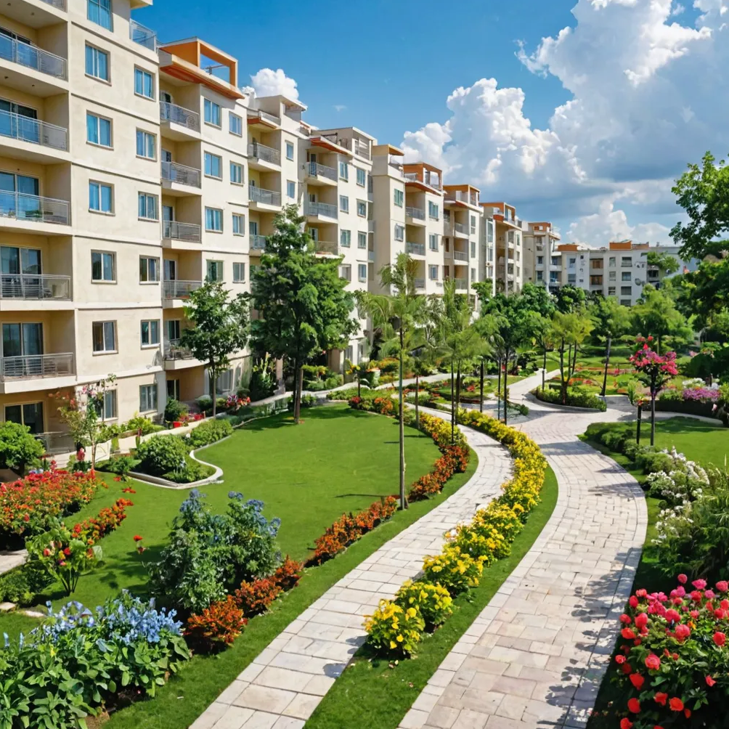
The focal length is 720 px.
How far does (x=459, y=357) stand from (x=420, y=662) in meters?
20.6

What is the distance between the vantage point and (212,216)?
113ft

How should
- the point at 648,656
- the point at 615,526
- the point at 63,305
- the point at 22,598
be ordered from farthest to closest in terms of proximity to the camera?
the point at 63,305, the point at 615,526, the point at 22,598, the point at 648,656

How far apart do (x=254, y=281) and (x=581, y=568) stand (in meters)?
22.3

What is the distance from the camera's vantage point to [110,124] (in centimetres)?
2722

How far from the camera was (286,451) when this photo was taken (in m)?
25.8

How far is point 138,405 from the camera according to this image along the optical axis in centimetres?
2893

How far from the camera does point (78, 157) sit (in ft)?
84.0

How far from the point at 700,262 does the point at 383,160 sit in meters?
30.8

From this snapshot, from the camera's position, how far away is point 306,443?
27372 millimetres

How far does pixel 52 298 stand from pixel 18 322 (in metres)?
1.40

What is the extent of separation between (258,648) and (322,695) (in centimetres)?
176

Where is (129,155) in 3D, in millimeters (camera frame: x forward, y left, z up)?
(28148, 9229, 8199)

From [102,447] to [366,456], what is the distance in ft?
30.1

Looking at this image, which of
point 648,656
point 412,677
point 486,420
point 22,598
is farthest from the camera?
point 486,420

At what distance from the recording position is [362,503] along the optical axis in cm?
1907

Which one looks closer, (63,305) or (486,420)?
(63,305)

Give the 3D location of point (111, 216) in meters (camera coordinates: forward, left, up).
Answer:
(27.39, 9.68, 5.68)

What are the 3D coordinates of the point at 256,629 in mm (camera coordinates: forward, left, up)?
(11497, 1731, -4258)

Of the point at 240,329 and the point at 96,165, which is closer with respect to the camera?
the point at 96,165

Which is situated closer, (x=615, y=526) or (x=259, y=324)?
(x=615, y=526)

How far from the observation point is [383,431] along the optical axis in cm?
2969

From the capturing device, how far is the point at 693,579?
12.0 meters
